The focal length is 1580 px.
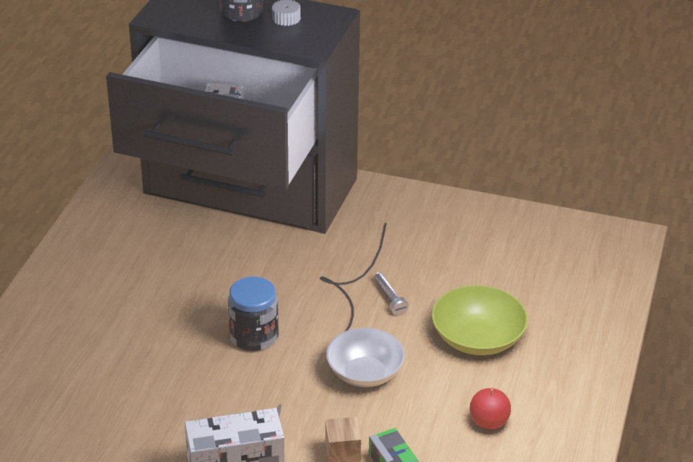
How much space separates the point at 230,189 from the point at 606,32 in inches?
85.51

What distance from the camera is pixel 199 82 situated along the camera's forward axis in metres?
2.679

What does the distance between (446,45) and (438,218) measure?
1811mm

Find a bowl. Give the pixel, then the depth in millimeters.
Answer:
[479, 319], 2553 millimeters

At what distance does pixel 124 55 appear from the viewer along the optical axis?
444.2 centimetres

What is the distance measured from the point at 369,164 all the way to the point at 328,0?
0.836 metres

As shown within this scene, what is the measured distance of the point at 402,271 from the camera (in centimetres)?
265.5

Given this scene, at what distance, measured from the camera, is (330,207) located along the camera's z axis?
2.724 meters

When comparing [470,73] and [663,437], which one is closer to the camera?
[663,437]

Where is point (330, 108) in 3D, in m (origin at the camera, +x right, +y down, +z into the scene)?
(-0.027, -0.201, 2.593)

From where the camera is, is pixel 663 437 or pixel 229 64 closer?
pixel 229 64

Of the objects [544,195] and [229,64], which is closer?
[229,64]

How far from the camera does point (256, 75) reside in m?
2.630

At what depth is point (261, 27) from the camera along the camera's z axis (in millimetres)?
2594

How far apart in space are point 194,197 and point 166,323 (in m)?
0.305

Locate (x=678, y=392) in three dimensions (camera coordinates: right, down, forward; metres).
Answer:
(0.716, 0.348, 3.401)

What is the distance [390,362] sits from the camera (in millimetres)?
2462

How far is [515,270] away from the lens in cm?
265.9
